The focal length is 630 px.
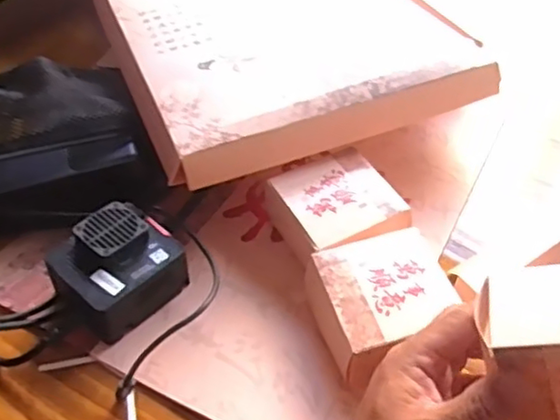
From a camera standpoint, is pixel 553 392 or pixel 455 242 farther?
pixel 455 242

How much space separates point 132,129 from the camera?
55.9 cm

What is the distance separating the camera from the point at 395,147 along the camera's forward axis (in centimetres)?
61.4

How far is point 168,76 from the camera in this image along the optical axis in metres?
0.535

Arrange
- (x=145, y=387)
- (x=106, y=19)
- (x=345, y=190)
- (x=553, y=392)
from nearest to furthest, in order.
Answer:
(x=553, y=392) → (x=145, y=387) → (x=345, y=190) → (x=106, y=19)

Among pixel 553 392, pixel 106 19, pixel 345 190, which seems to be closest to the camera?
pixel 553 392

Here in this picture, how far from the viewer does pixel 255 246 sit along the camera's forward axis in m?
0.534

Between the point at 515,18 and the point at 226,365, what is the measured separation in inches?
99.96

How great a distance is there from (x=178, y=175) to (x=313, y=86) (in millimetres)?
135

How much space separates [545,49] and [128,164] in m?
2.161

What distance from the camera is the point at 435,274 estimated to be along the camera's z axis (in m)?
0.446

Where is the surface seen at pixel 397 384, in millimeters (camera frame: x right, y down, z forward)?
(63, 92, 339)

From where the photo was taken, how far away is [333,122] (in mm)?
520

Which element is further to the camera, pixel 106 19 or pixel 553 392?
pixel 106 19

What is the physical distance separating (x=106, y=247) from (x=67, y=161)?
12.0 cm

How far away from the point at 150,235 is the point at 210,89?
13.4cm

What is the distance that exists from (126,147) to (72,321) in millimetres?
156

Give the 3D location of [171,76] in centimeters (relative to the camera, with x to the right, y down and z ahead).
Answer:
(-9.2, -11.4, 53.7)

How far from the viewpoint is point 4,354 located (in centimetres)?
47.1

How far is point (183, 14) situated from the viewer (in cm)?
60.1

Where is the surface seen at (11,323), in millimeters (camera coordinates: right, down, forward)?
(-186, 78, 464)

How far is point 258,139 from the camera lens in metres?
0.501

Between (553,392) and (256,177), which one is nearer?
(553,392)
